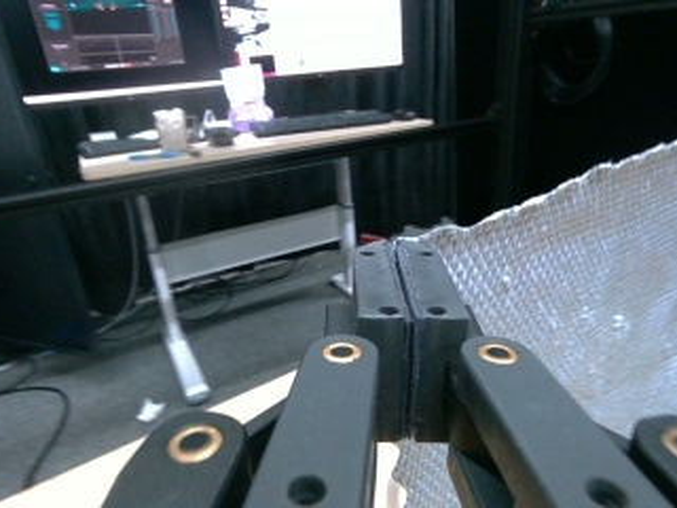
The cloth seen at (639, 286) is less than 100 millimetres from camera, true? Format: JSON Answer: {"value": false}
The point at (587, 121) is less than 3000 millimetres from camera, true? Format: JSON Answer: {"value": true}
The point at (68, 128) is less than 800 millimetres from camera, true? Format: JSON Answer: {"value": false}
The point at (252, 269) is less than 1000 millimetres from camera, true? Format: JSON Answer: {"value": false}
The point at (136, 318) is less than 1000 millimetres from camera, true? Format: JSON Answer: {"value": false}
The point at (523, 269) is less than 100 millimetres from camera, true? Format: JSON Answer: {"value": false}
